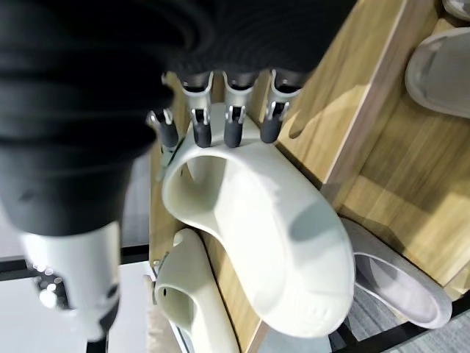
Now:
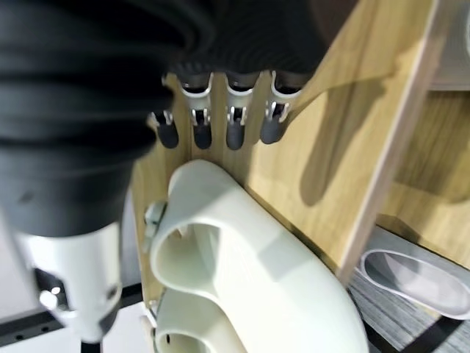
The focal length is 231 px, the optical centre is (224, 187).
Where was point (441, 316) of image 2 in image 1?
[407, 321]
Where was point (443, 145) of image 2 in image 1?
[443, 167]
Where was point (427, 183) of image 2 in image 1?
[421, 200]
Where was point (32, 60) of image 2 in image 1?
on the gripper
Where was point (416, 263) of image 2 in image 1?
[395, 271]
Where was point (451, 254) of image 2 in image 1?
[428, 269]
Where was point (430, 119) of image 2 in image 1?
[437, 140]
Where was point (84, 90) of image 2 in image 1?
on the gripper
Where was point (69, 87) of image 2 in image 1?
on the gripper
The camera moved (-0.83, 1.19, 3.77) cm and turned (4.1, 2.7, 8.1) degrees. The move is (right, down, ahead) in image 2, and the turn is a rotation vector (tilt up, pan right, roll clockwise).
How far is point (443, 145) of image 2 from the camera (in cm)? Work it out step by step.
Same point in image 1: (443, 167)
Lens distortion: small
Corrected for the turn = (443, 167) rotated by (-4.1, -2.7, -8.1) degrees = (418, 156)
Disparity in x = 418 - 443 = -25 px
Pixels from centre = 418 - 224 = 194 px
Depth = (focal length × move right - pixels from centre × move ahead) / disparity = (231 × (-0.83) - 194 × 3.77) / (-25) = (-191.73 - 731.38) / (-25) = -923.11 / (-25) = 36.9 cm
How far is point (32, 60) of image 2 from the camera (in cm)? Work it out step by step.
Same point in image 1: it moves with the camera, so can't triangulate
Depth by eye ≈ 4.1 cm
